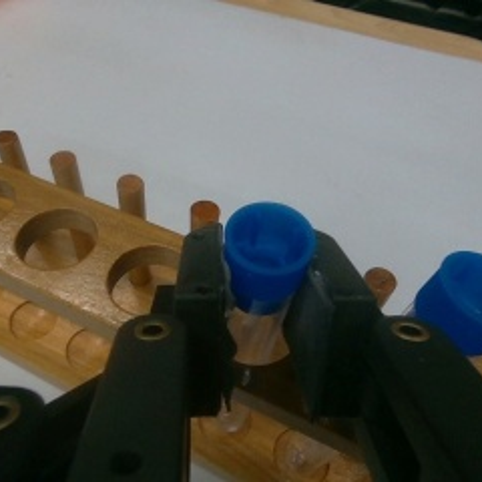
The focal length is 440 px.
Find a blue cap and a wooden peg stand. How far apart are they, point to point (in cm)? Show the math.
Blue cap: pixel (270, 237), depth: about 9.4 cm
Wooden peg stand: pixel (39, 302), depth: about 11.9 cm
Offset across the image: about 6.2 cm
Depth offset = 11.9 - 9.4 = 2.5 cm
Distance = sqrt(offset across the image^2 + depth offset^2) = sqrt(6.2^2 + 2.5^2) = 6.7 cm
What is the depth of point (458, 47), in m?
0.432
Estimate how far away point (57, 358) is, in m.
0.173
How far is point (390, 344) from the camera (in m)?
0.067
